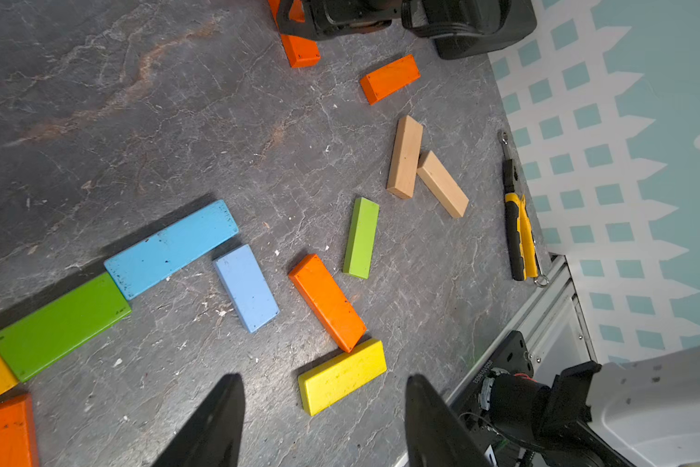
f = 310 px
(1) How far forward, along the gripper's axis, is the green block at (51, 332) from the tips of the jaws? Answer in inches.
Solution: 2.7 inches
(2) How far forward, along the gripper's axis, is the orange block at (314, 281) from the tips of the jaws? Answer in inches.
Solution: 6.3 inches
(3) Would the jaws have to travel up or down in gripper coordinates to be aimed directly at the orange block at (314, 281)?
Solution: down
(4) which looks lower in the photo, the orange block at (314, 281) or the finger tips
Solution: the finger tips
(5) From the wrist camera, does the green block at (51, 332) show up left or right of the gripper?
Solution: left
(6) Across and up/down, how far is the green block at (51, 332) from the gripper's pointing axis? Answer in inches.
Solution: left by 6.2 inches, down by 1.9 inches
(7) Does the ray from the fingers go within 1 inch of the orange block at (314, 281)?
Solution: no
